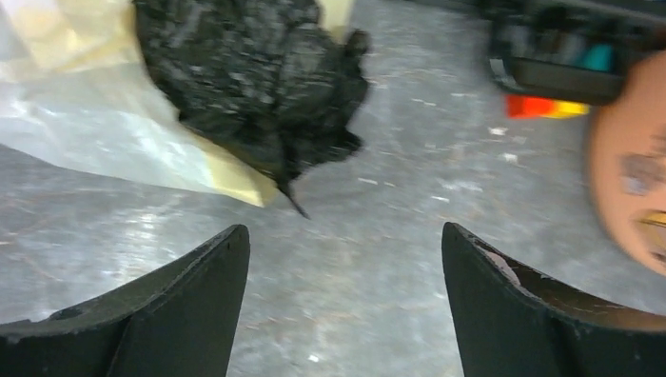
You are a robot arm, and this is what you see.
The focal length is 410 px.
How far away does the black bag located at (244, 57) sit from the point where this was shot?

242 millimeters

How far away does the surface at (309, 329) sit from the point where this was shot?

290 millimeters

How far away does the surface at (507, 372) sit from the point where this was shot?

88 millimeters

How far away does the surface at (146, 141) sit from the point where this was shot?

225 millimeters

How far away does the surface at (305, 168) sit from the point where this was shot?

251 millimeters

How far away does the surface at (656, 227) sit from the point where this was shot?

299 millimeters

